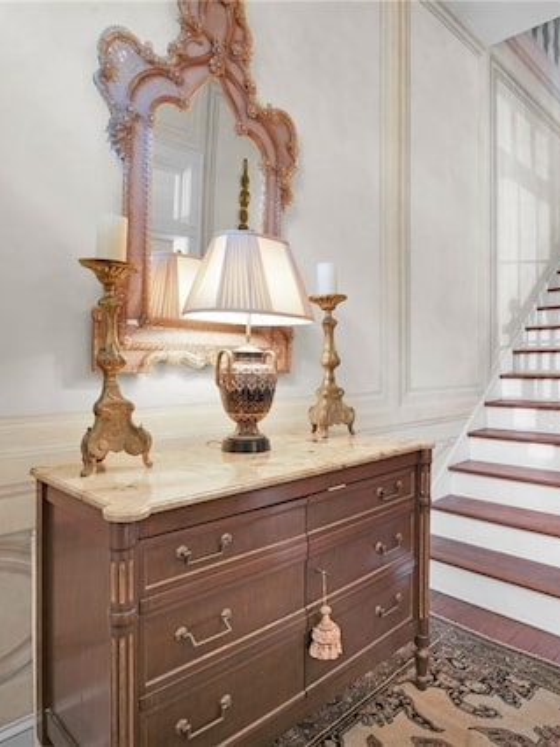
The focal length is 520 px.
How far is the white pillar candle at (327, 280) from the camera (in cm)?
197.7
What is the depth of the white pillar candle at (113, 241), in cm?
130.6
